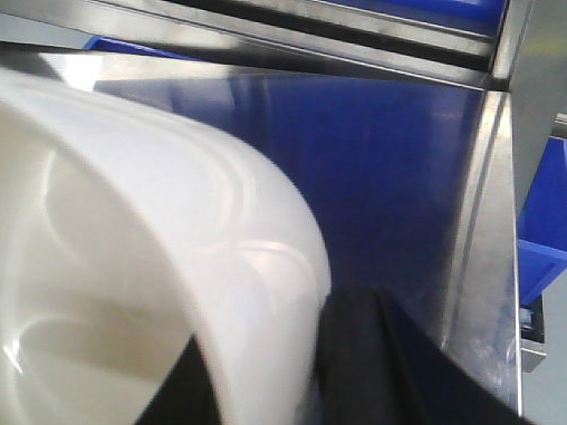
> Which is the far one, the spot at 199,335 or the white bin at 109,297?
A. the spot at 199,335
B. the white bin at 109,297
B. the white bin at 109,297
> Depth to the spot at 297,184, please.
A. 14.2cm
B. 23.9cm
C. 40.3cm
C. 40.3cm
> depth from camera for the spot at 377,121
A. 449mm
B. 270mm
A. 449mm
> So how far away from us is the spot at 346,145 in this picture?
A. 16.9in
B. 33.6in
A. 16.9in
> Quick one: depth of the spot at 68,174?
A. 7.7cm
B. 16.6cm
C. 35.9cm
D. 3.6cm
B. 16.6cm
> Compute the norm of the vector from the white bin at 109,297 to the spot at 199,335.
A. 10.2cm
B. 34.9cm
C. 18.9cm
A. 10.2cm
